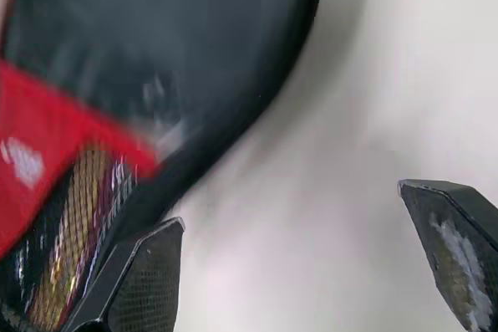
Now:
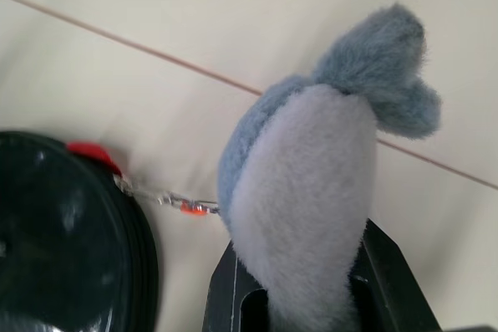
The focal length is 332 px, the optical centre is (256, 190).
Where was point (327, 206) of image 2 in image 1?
out of view
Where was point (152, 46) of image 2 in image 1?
out of view
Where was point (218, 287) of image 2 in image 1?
on the gripper
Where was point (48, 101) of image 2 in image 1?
out of view
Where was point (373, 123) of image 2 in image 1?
out of view
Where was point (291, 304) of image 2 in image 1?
out of view
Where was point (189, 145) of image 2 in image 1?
out of view
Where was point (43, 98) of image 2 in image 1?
out of view
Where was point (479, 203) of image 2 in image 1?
out of view
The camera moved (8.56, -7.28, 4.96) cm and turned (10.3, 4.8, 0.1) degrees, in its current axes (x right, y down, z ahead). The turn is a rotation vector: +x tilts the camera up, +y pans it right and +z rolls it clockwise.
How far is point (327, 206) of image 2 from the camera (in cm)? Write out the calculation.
In image 1: out of view, so can't triangulate
Depth ≈ 5.8 cm
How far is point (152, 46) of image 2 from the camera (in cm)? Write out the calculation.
In image 1: out of view, so can't triangulate
Depth ≈ 17.5 cm
